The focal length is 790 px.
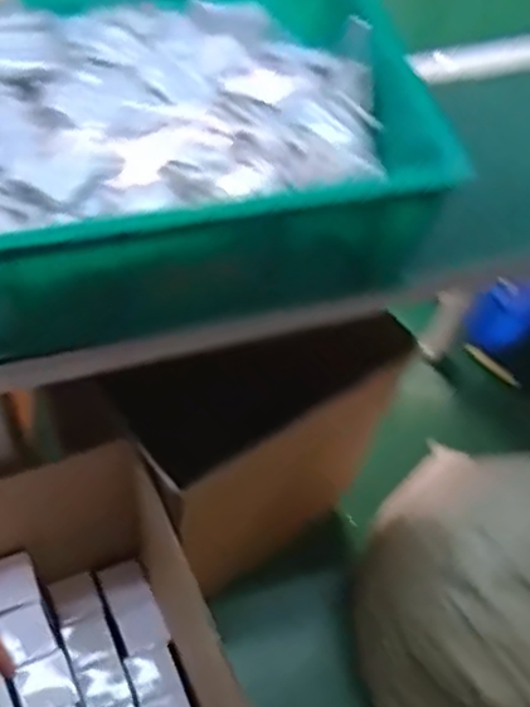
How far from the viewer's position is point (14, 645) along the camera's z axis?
99.9 cm

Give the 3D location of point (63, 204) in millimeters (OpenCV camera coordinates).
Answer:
(-194, -143, 760)

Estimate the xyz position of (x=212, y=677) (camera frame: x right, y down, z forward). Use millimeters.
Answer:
(-82, 509, 1193)

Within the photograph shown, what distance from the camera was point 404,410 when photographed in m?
1.829

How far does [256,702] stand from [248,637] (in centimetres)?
11.3

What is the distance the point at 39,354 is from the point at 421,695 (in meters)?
0.891

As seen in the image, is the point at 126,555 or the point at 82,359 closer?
the point at 82,359

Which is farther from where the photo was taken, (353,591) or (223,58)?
(353,591)

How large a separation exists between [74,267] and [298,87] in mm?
320

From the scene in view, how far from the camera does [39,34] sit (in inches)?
32.71

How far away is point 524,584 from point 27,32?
93.9cm

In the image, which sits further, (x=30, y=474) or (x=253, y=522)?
(x=253, y=522)

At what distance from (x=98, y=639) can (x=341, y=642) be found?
433 millimetres

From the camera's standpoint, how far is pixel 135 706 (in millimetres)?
1167

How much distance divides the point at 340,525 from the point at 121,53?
35.43 inches

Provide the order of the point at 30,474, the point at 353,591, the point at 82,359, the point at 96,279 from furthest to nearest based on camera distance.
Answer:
the point at 353,591 → the point at 30,474 → the point at 82,359 → the point at 96,279

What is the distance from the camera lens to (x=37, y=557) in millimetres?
1136

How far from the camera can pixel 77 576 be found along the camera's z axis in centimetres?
123.1

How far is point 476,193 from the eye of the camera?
0.933 m

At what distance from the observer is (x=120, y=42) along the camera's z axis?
850 mm

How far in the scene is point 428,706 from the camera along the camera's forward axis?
4.170 feet

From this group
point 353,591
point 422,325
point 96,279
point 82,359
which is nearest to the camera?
point 96,279

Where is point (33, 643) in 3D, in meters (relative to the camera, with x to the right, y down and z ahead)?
(-0.310, 0.388, 1.004)
